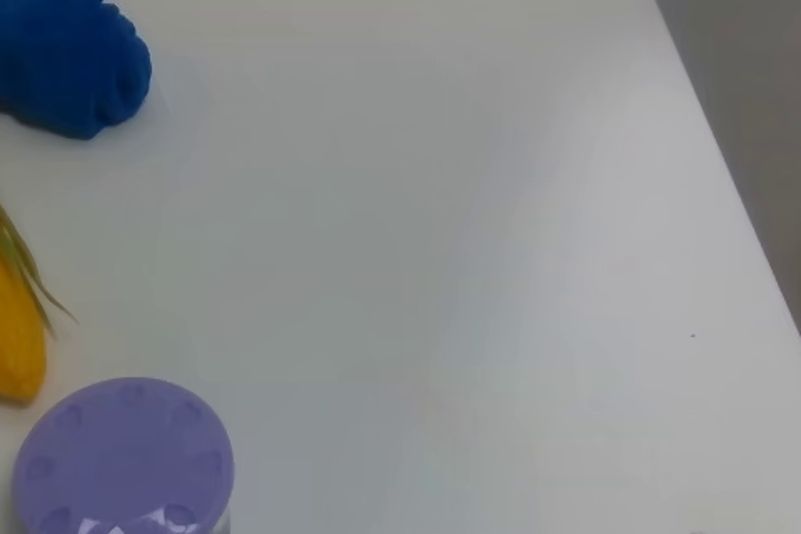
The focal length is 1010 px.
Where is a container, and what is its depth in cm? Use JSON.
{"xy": [125, 489], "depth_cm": 35.9}
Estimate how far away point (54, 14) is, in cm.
51.6
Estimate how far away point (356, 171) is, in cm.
54.9
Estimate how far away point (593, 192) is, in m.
0.534
